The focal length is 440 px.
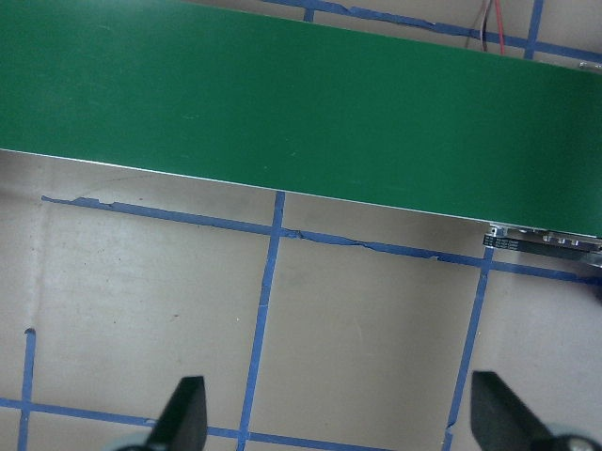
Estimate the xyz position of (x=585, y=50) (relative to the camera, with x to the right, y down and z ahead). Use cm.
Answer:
(30.2, -18.8, 46.4)

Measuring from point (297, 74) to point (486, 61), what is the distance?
170 mm

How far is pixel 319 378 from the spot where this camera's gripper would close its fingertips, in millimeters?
363

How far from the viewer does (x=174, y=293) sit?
48.5cm

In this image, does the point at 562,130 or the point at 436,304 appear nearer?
the point at 562,130

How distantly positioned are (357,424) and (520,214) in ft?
0.981

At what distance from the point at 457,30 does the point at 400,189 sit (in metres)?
0.193

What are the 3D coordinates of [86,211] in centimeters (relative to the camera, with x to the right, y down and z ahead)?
(-23.3, -1.5, 47.0)

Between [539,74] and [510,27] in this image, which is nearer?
[539,74]

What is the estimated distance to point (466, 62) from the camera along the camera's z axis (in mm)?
391

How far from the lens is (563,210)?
410 millimetres

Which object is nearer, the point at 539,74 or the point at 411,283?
the point at 539,74

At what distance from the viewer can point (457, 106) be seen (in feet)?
1.299

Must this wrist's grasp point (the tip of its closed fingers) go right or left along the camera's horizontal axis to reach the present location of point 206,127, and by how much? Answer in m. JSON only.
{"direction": "left", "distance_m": 0.098}

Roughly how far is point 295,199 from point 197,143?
12.8 cm

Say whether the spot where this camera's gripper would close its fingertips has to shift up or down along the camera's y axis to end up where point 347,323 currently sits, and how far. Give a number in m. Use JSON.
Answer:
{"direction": "down", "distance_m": 0.054}

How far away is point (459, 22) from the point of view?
45.5 centimetres

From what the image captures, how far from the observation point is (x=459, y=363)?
1.663ft

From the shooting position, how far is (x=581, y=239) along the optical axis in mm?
423

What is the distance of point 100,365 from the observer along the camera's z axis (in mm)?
493

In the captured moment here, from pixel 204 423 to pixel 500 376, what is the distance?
46.5 centimetres

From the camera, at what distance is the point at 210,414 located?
505mm

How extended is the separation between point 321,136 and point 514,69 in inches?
7.23

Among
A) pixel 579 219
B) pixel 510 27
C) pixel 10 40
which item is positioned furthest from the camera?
pixel 510 27

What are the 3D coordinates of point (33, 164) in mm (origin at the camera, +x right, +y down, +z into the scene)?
(-285, -64, 461)

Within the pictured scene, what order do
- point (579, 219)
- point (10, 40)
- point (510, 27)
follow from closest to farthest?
point (10, 40) < point (579, 219) < point (510, 27)

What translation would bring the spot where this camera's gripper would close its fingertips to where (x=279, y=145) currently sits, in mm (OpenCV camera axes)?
(-33, -131, 235)
